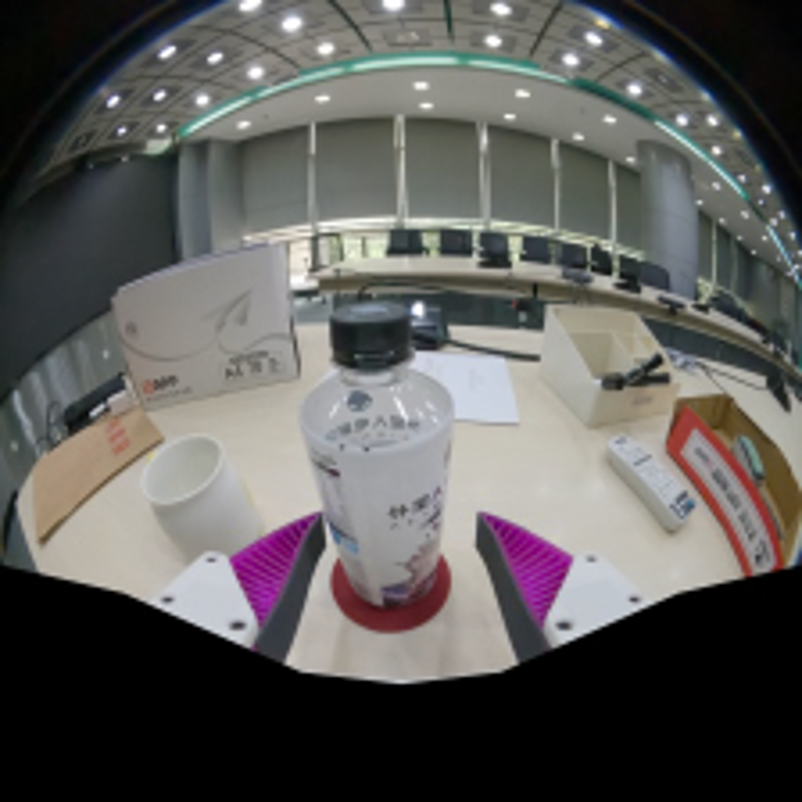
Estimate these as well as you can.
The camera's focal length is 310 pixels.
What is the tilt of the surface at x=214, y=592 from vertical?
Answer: 65 deg
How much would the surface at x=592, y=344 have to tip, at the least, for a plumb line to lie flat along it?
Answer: 1 deg
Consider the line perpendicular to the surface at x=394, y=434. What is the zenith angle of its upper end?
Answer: 39 deg
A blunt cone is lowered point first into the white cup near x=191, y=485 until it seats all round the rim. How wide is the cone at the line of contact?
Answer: 0.078 m
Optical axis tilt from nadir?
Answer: 59 deg
